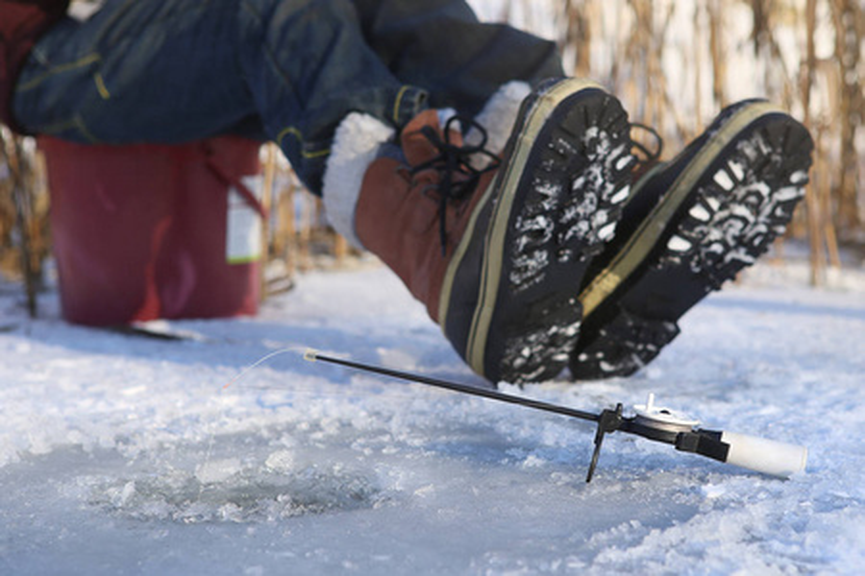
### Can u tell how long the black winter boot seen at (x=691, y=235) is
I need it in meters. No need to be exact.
roughly 0.3 metres

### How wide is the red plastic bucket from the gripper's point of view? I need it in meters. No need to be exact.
roughly 0.3 metres

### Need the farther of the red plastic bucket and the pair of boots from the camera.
the red plastic bucket

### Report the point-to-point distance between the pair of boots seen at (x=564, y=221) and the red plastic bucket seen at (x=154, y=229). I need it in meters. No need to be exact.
roughly 0.7 metres

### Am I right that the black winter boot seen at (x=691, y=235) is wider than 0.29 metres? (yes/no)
no

